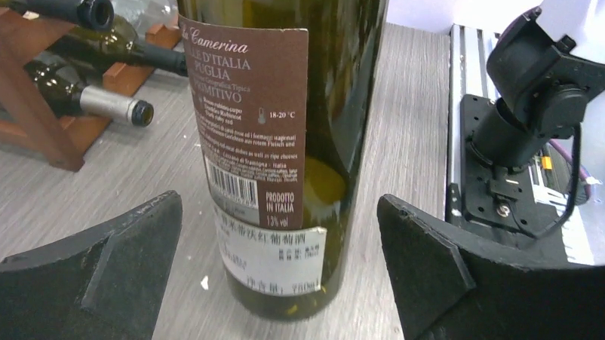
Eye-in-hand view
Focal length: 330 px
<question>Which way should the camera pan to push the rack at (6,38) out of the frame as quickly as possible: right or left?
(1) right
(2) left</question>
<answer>(1)</answer>
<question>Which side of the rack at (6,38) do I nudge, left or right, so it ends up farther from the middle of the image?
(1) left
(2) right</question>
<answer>(2)</answer>
